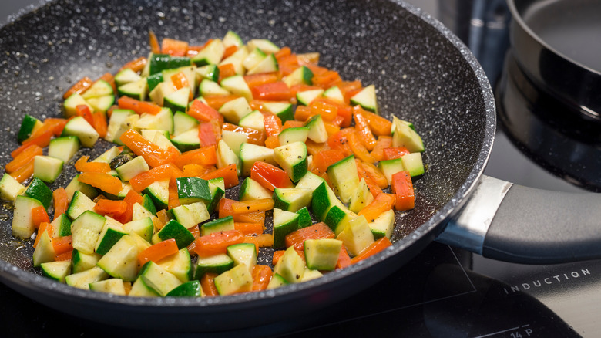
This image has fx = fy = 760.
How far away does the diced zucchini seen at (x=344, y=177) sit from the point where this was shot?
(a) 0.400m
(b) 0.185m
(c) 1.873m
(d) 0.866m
(a)
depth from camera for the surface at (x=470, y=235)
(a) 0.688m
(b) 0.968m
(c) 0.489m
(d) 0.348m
(d)
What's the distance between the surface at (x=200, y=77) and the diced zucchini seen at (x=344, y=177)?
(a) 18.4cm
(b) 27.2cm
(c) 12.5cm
(c)
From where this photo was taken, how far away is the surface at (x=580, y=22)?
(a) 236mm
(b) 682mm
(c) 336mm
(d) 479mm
(d)
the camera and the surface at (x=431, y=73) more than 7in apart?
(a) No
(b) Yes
(b)
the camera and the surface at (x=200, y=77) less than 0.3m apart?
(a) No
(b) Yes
(a)
